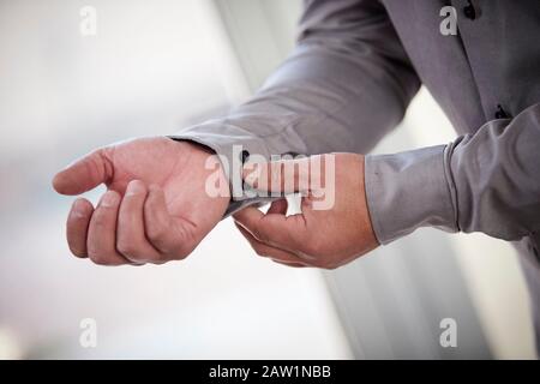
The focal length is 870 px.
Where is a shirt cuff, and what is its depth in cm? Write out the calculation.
Pixel: (409, 192)
Edges: (370, 214), (449, 172)
Size in the image = √((449 - 370)² + (214 - 172)²) = 89 px
Physical size ≈ 7.2 cm
Depth = focal length · physical size / size in the image = 870 · 7.2 / 89 = 70.4 cm
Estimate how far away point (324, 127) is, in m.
0.83
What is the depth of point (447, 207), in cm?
69.2
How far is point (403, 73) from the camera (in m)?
0.89
